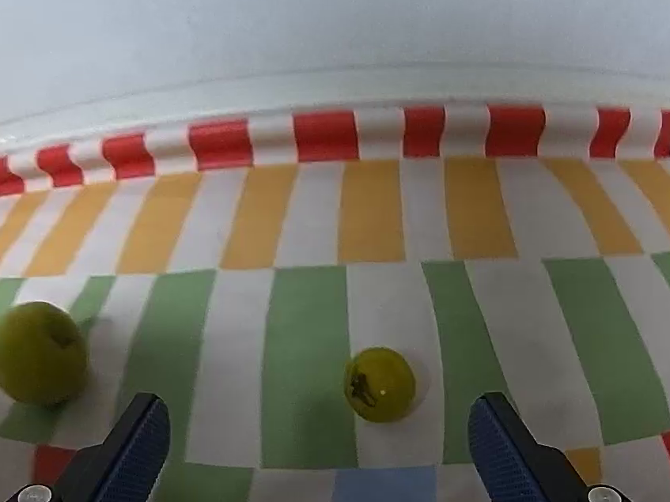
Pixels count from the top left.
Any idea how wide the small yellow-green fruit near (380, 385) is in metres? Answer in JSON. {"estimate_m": 0.027}
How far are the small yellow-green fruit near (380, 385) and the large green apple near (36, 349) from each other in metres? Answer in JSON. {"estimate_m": 0.145}
